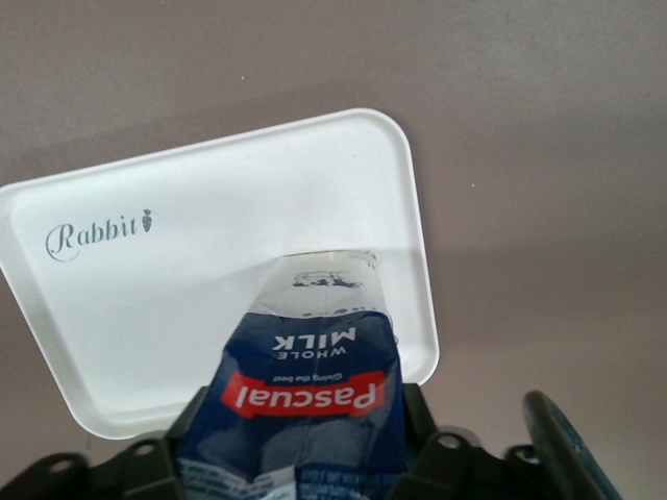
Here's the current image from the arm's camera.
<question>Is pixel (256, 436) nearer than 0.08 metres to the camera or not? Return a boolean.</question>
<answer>False</answer>
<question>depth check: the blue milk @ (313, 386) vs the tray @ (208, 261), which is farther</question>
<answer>tray</answer>
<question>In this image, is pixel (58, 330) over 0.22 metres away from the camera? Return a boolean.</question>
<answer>True</answer>
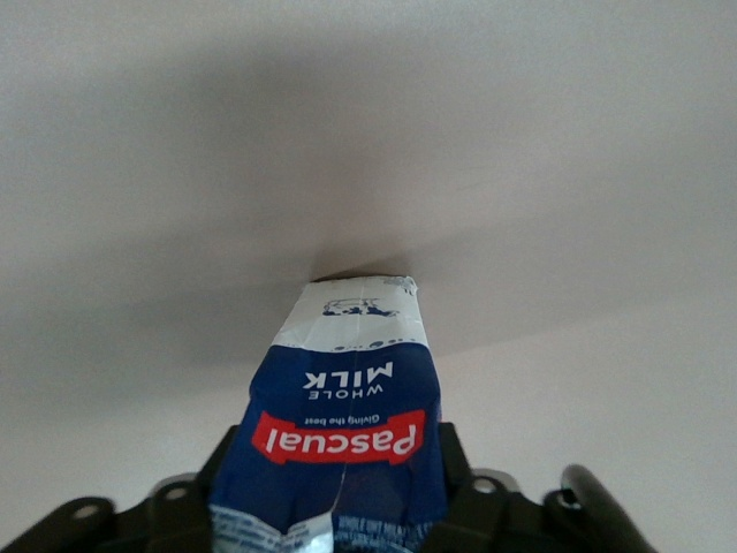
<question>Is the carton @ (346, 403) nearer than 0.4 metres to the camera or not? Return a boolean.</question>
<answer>True</answer>
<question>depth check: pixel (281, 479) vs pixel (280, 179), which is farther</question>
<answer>pixel (280, 179)</answer>
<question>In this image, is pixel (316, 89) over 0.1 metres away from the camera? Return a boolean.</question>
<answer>True</answer>
